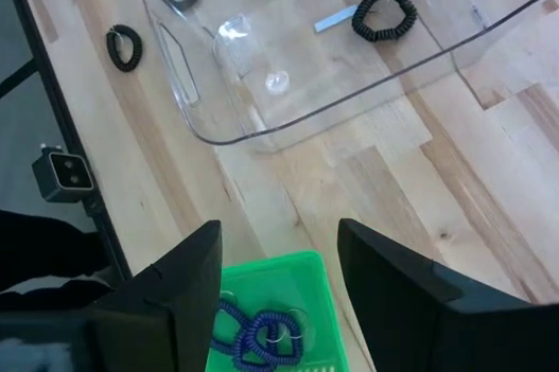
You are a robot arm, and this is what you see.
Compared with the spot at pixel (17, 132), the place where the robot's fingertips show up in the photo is lower.
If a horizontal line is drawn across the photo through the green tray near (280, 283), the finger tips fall above it.
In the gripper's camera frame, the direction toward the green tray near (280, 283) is down.
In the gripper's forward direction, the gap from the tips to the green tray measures 6.4 inches.
